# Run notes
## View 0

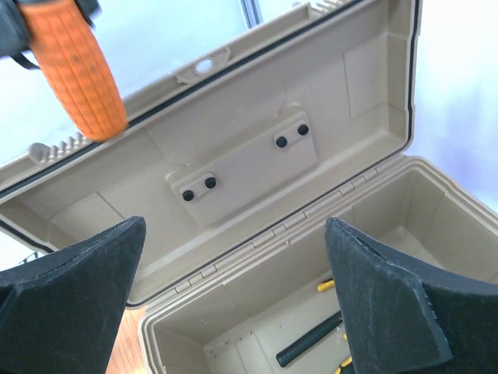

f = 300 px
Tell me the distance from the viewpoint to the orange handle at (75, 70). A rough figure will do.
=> It's 13 cm away.
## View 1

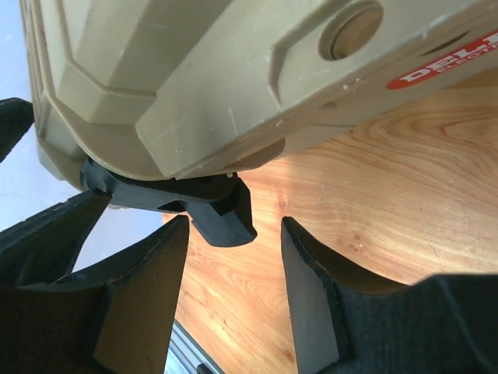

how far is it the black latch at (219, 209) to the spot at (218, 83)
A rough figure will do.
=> Just about 9 cm.
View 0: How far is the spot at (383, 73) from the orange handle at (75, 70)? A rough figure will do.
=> It comes to 35 cm.
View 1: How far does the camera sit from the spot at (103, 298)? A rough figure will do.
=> The depth is 6 cm.
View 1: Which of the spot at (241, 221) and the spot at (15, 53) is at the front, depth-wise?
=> The closer one is the spot at (241, 221).
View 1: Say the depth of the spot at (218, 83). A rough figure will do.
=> It's roughly 9 cm from the lens.
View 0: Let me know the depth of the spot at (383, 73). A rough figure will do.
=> 37 cm from the camera.
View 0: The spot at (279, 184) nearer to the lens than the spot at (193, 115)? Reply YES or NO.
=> NO.
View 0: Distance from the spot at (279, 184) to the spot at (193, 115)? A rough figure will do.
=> About 16 cm apart.
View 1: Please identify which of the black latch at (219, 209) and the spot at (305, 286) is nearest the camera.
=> The spot at (305, 286) is nearer.
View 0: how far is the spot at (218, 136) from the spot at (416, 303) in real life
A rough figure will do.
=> The distance is about 27 cm.
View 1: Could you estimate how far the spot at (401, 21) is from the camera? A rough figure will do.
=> I'd estimate 5 cm.
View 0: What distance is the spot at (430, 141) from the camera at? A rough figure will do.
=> It's about 53 cm away.
